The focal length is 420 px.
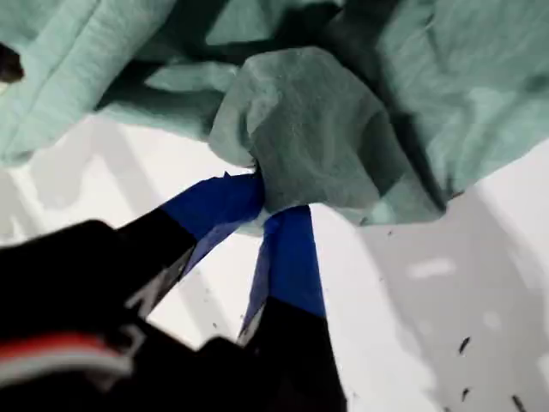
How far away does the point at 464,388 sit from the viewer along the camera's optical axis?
231mm

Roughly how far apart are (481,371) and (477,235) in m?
0.08

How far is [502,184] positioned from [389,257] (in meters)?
0.06

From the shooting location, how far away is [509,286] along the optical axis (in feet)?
0.64

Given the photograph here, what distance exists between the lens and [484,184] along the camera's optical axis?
0.18 meters

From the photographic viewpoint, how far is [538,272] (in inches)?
7.38

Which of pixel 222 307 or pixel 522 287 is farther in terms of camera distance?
pixel 222 307

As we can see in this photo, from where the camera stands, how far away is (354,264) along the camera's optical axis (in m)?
0.23

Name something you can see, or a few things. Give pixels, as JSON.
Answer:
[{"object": "tshirt", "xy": [317, 112]}]

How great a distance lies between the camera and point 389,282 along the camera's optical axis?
222 mm

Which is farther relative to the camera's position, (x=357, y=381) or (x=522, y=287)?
(x=357, y=381)

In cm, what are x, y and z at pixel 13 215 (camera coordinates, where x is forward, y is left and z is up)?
(35.4, 21.5, -0.7)

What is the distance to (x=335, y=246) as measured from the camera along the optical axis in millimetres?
228

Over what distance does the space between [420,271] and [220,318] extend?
149 millimetres

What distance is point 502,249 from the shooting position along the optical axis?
190mm

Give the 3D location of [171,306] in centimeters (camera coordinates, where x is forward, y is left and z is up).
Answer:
(31.7, 7.5, -7.6)

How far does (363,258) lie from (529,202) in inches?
3.16
